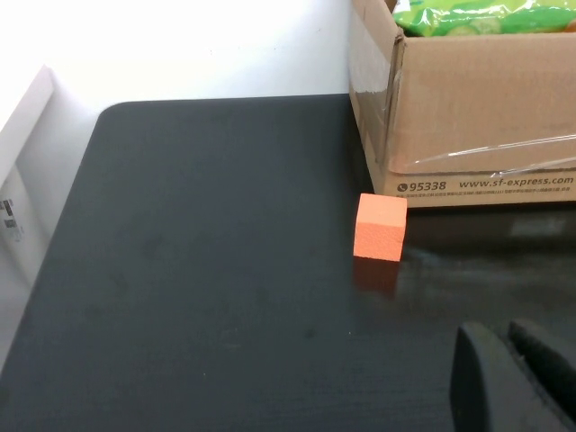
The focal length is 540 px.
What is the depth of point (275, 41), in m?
0.600
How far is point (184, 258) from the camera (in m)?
0.433
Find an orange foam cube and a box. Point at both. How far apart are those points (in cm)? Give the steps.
Orange foam cube: at (381, 220), depth ≈ 41.5 cm
Box: at (466, 117), depth ≈ 41.0 cm
Offset across the image ≈ 9.9 cm
Depth offset = 41.5 − 41.0 = 0.5 cm
Total distance = √(offset across the image² + depth offset²) = √(9.9² + 0.5²) = 9.9 cm
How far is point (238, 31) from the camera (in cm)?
59.0
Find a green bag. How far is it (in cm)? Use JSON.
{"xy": [420, 17], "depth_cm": 48.2}
